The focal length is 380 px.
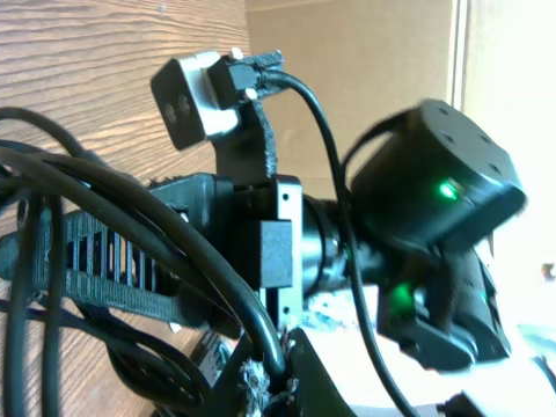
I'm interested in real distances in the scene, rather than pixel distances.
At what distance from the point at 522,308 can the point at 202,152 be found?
86.7cm

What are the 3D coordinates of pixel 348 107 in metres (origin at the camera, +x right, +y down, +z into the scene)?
(0.157, -0.227, 0.844)

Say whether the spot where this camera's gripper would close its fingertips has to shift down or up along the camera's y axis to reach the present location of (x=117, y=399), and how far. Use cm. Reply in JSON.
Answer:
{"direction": "down", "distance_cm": 18.5}

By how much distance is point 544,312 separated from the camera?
91.5cm

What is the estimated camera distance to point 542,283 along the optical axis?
88.6 cm

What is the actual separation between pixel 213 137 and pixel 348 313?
0.984 meters

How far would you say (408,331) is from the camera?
0.691 ft

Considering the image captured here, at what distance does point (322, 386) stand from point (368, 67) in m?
0.830

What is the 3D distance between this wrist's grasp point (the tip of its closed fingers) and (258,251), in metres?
0.053

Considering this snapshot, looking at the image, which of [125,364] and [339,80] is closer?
[125,364]

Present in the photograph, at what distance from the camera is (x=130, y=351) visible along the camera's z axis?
14.0 centimetres

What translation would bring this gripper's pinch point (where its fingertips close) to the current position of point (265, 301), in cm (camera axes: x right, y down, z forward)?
(-0.5, 0.3, 5.5)

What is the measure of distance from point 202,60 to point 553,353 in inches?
46.01

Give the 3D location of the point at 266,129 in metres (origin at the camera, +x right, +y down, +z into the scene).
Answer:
(-0.005, -0.038, 0.183)

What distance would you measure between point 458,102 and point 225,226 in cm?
77.4

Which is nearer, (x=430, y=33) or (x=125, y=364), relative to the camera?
(x=125, y=364)

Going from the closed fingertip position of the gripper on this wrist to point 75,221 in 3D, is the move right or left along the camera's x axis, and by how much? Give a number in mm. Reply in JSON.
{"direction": "left", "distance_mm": 70}

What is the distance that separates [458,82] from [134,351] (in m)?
0.818

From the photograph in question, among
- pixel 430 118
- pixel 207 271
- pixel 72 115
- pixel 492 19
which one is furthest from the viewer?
pixel 492 19

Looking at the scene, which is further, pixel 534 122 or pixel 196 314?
pixel 534 122

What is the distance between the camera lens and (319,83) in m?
0.840

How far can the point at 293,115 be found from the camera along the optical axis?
0.884m

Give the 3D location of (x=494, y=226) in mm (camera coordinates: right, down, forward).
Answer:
(111, 9, 191)

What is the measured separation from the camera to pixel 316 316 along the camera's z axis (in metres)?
1.113

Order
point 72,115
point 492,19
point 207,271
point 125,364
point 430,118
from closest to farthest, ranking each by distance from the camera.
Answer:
point 207,271
point 125,364
point 430,118
point 72,115
point 492,19

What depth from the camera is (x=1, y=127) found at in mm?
302

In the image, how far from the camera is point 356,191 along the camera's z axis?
0.205 meters
